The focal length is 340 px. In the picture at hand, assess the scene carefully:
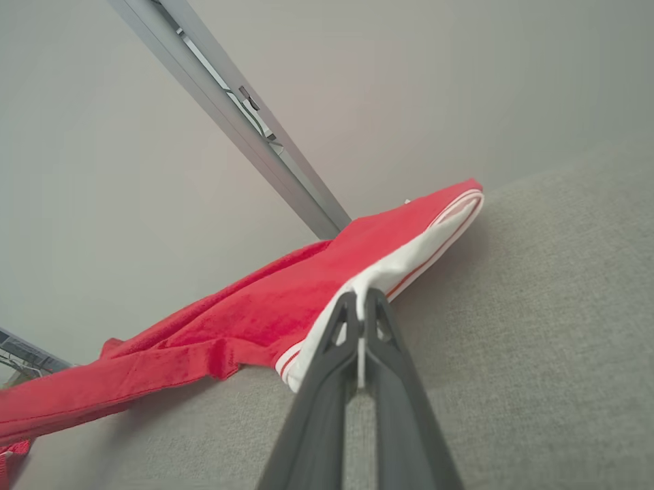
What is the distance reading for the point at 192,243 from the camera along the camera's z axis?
65.1 centimetres

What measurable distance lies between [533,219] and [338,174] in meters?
0.322

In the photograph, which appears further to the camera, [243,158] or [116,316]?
[116,316]

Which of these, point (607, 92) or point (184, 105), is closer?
point (607, 92)

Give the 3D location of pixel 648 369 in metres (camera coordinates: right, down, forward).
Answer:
(0.128, 0.050, 0.120)

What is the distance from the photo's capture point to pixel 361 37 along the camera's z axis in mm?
375

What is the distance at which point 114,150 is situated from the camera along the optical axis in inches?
20.98

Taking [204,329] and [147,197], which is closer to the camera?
[204,329]

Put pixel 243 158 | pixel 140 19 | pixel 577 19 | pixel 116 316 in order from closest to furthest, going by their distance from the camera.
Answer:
pixel 577 19 → pixel 140 19 → pixel 243 158 → pixel 116 316

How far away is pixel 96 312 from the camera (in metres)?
0.870

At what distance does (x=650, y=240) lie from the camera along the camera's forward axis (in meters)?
0.157

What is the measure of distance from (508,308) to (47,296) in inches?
40.50

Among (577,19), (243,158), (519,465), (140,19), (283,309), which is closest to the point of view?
(519,465)

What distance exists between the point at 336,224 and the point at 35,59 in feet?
1.536

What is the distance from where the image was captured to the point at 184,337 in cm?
27.4

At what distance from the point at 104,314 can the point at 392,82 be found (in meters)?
0.874

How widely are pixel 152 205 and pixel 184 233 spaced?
0.229ft

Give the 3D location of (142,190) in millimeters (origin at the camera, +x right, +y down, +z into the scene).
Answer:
(-305, -90, 579)

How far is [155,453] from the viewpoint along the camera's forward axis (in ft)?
0.865

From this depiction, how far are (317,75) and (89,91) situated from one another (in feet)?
1.044

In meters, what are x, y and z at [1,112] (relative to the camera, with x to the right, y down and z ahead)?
(-0.482, -0.197, 0.513)

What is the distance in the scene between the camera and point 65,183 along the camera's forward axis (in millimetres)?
591

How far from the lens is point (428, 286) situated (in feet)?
0.746
